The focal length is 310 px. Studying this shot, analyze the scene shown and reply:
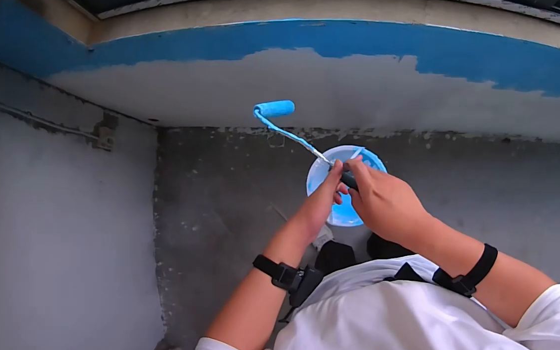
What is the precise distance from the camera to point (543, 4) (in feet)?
1.18

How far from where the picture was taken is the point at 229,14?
513mm

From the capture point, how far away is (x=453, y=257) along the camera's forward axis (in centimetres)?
35.0

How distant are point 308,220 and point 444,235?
0.20m

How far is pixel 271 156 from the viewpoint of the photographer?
1452 mm

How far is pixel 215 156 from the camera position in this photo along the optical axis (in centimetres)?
156.3

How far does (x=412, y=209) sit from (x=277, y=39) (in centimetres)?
40.9

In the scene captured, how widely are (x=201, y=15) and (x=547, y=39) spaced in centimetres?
69.8

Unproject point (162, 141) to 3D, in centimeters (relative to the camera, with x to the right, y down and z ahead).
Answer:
(-67.2, -17.1, 164.0)

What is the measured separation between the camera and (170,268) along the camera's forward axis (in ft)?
5.29

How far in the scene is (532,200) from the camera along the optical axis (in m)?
1.18

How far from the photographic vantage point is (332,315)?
388 mm

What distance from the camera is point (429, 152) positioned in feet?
4.46

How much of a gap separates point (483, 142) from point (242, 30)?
1370mm

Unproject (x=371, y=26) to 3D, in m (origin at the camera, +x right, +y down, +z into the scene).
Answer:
(0.153, -0.266, 0.487)

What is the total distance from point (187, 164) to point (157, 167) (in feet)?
0.64

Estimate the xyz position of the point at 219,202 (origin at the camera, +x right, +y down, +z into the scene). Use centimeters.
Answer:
(-31.3, 14.0, 154.9)
